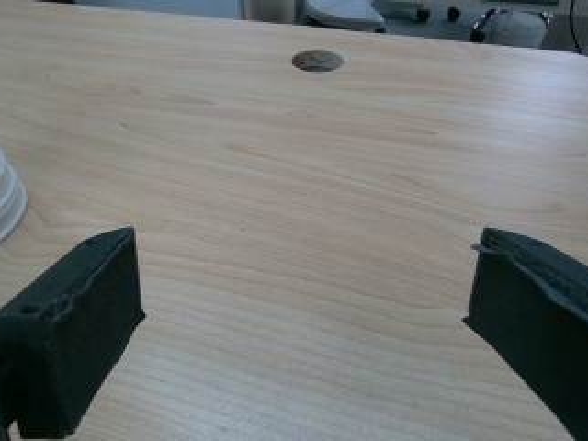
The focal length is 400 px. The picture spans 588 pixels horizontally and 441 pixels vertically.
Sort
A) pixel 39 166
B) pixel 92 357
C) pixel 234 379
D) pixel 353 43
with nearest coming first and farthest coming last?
pixel 92 357 < pixel 234 379 < pixel 39 166 < pixel 353 43

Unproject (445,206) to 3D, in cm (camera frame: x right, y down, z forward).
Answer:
(8.9, -0.8, 24.2)

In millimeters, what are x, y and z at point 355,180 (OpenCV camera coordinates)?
(39, -25, 257)

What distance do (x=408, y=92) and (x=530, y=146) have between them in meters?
0.102

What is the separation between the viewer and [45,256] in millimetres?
209

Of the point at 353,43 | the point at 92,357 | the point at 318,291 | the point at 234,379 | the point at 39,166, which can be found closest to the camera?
the point at 92,357

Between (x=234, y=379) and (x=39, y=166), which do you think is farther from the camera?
(x=39, y=166)

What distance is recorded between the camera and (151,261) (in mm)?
209

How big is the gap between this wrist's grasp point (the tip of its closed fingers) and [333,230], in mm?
116

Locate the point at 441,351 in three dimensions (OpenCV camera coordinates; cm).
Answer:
(6.4, 5.7, 17.7)

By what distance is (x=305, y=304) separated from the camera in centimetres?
19.2

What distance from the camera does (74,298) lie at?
0.066 meters

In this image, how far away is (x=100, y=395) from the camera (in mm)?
159

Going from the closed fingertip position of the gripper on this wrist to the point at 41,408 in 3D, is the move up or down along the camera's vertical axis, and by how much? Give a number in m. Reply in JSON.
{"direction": "down", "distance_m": 0.024}

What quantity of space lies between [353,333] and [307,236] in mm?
62

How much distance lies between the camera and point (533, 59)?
1.258 feet

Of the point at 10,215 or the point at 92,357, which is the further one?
the point at 10,215

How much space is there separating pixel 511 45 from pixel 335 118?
1.843 meters

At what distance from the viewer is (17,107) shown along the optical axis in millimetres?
321

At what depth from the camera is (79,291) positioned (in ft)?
0.223

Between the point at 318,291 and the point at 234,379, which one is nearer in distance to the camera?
the point at 234,379

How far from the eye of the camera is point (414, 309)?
192 millimetres

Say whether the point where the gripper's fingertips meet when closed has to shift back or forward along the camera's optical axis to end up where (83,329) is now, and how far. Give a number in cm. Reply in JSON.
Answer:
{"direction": "back", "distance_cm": 4.4}

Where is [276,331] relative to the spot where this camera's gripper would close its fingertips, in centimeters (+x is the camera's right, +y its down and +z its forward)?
(-1.0, 4.4, 6.9)

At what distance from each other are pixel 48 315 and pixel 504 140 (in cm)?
30.6

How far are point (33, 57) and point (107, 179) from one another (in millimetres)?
240
